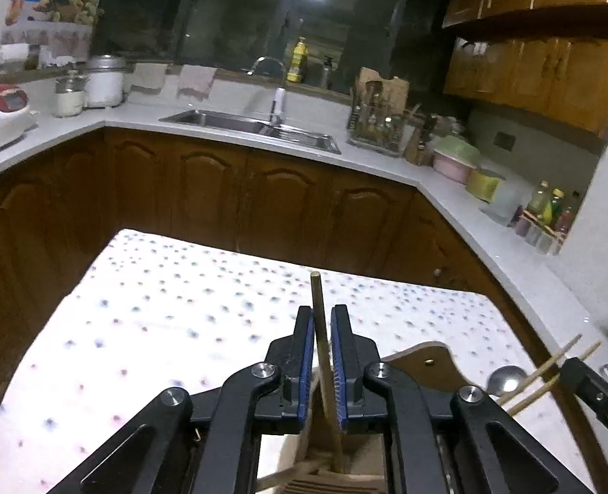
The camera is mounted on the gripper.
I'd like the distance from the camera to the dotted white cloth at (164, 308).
0.36 m
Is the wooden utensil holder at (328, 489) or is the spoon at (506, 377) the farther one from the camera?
The spoon
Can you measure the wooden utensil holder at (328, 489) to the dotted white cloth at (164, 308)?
0.30 m
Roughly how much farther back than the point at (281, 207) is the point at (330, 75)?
0.26 m
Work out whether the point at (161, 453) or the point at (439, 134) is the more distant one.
The point at (439, 134)
